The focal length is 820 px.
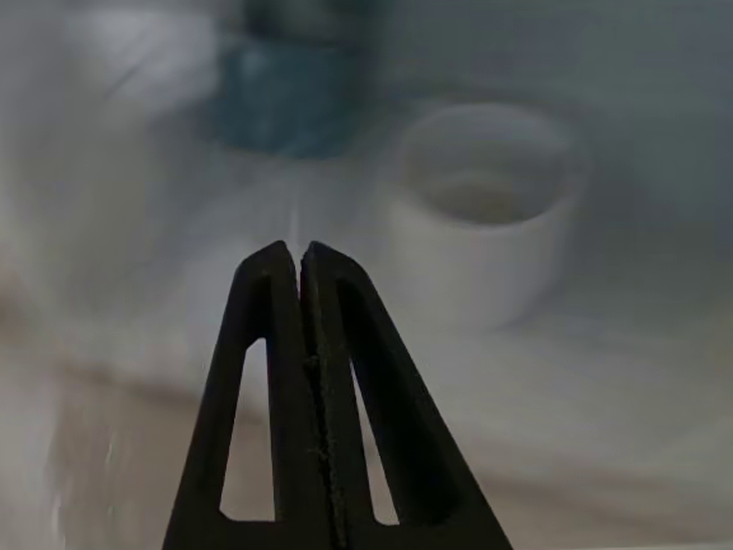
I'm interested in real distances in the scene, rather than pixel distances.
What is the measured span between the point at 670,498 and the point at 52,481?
0.277 meters

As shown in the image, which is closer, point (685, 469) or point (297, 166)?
point (685, 469)

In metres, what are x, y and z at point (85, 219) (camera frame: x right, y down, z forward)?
(-0.152, -0.031, 0.430)

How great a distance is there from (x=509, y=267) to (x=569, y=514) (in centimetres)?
10.0

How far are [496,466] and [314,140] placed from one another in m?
0.214

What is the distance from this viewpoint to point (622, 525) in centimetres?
32.9

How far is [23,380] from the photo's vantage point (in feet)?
1.403

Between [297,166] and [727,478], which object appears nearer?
[727,478]

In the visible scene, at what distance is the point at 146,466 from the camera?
395mm

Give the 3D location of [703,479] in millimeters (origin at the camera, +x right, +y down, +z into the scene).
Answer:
(125, 78, 333)

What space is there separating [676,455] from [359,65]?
240 millimetres

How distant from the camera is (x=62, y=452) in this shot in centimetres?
40.0

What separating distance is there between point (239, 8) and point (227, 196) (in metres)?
0.101

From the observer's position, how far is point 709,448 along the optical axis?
1.110ft

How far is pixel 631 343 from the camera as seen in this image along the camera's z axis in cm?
36.8

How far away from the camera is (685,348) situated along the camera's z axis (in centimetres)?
36.4

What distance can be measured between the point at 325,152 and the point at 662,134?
6.64 inches

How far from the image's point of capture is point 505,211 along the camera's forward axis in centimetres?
34.6

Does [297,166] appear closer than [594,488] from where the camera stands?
No

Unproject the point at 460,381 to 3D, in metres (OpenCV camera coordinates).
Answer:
(0.038, 0.046, 0.365)

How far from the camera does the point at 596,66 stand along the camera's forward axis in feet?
1.413
